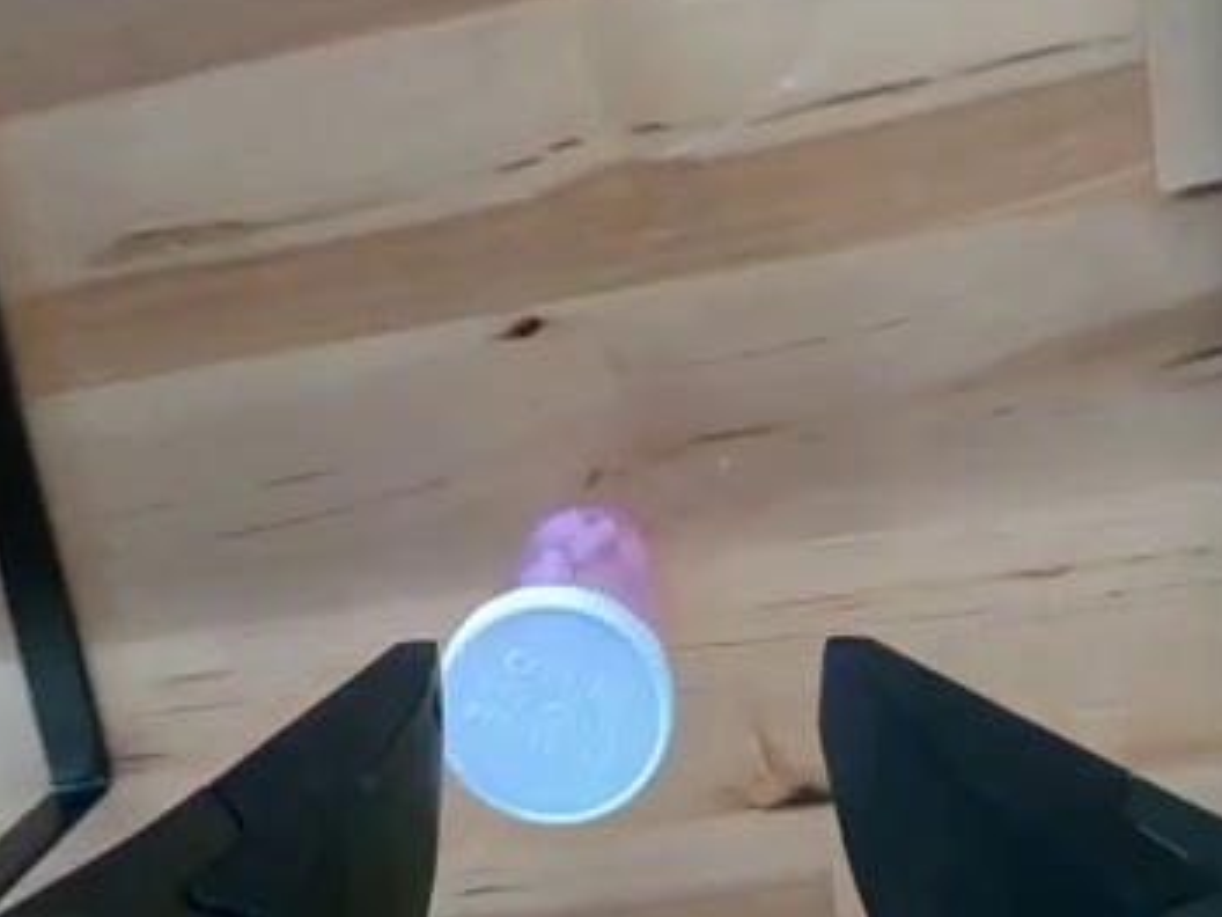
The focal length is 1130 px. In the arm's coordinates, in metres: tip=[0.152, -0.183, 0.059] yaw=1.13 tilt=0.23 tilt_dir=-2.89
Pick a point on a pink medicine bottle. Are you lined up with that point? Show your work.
Pink medicine bottle: at (560, 692)
Where the gripper would land: (659, 644)
Offset right in the image ≈ -0.010 m
Offset up in the image ≈ -0.006 m
Image right, in the arm's axes = (cos(yaw), sin(yaw)) = (cos(1.13), sin(1.13)) = (0.427, 0.904)
Image up, in the arm's axes = (-sin(yaw), cos(yaw)) = (-0.904, 0.427)
Move = offset right * image right + offset up * image up = -0.010 * (0.427, 0.904) + (-0.006) * (-0.904, 0.427) = (0.001, -0.012) m
Goal = tip + move = (0.152, -0.183) + (0.001, -0.012) = (0.153, -0.195) m
Length of the move = sqrt(0.001^2 + (-0.012)^2) = 0.012 m
Lined up (within 0.02 m)? 0.012 < 0.02, so yes
